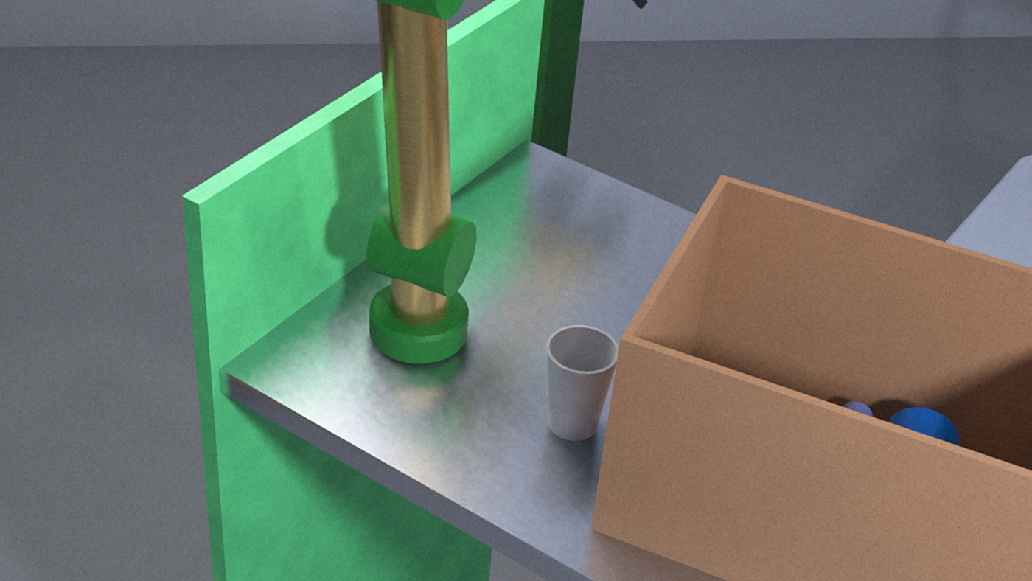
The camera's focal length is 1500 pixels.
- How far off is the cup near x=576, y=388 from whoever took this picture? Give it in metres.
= 1.3
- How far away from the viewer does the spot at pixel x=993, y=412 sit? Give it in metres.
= 1.4
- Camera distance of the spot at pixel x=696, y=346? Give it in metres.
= 1.5
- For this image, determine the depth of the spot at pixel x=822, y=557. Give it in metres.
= 1.2
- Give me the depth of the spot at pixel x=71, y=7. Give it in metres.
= 3.6
